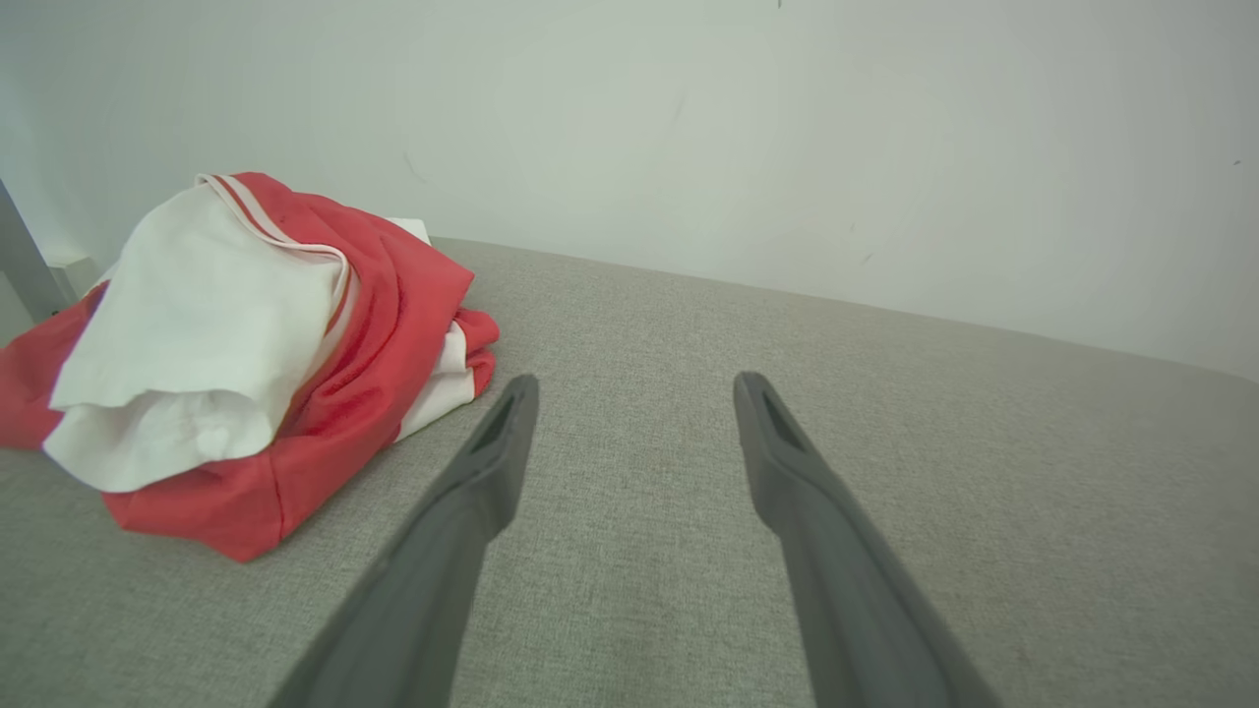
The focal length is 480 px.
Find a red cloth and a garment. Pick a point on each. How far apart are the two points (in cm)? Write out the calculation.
Red cloth: at (233, 504), depth ≈ 17.1 cm
Garment: at (351, 380), depth ≈ 21.2 cm
Difference across the image ≈ 5.1 cm
Depth difference = 21.2 - 17.1 = 4.1 cm
Distance = √(difference across the image² + depth difference²) = √(5.1² + 4.1²) = 6.5 cm
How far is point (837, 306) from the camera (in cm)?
44.3
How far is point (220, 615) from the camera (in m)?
0.170
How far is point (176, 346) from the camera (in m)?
0.172
